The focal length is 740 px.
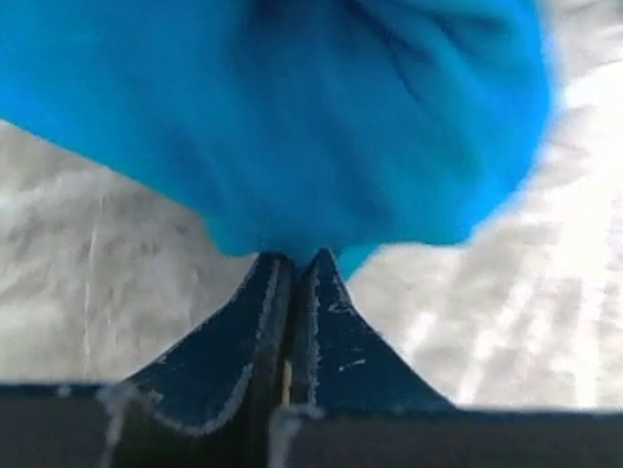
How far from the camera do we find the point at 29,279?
159mm

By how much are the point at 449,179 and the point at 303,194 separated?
0.031m

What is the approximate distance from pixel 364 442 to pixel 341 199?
128mm

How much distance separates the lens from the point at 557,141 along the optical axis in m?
0.206

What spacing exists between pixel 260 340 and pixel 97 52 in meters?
0.072

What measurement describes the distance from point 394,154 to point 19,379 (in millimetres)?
99

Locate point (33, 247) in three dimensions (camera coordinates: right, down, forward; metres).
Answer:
(-0.058, 0.003, 0.157)

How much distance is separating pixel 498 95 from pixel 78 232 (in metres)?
0.092

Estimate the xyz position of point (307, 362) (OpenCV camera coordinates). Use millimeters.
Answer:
(0, 16, 92)

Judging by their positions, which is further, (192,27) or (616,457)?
(192,27)

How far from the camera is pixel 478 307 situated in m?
0.218

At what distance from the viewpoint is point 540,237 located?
21.8 centimetres

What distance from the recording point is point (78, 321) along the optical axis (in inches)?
6.60

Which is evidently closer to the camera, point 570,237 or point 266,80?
point 266,80

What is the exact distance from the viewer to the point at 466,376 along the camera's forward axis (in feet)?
0.743

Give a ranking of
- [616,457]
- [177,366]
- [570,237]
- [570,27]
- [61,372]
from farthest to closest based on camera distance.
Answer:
[570,237] → [570,27] → [61,372] → [177,366] → [616,457]

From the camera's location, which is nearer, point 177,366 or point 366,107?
point 177,366

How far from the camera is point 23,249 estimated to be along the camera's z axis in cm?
15.6

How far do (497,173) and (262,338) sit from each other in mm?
82

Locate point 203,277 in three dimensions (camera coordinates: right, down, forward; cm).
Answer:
(-2.5, 1.0, 17.6)

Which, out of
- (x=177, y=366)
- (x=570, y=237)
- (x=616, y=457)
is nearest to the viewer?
(x=616, y=457)

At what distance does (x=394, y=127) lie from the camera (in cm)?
14.9

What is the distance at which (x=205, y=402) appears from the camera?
75 millimetres
